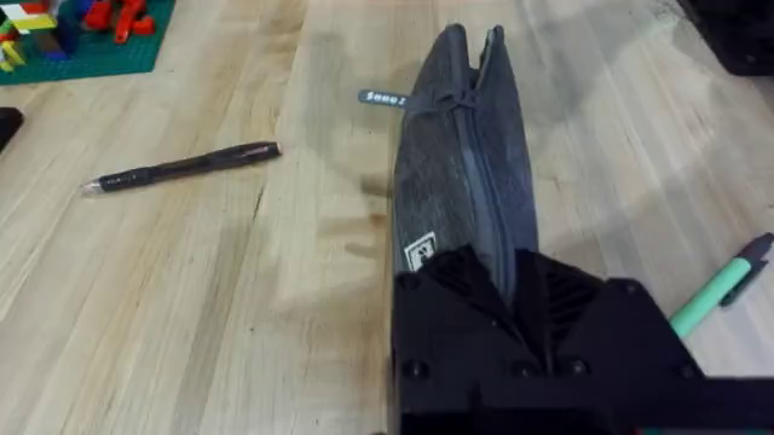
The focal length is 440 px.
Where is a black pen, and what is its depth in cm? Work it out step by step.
Pixel: (182, 168)
Opposite edges: (83, 187), (279, 148)
Apparent size = √((279 − 83)² + (187 − 148)²) = 200 px
Actual size ≈ 14.5 cm
Depth = focal length × actual size / apparent size = 440 × 14.5 / 200 = 31.9 cm
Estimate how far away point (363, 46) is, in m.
0.42
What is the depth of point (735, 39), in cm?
38.6
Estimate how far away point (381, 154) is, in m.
0.33
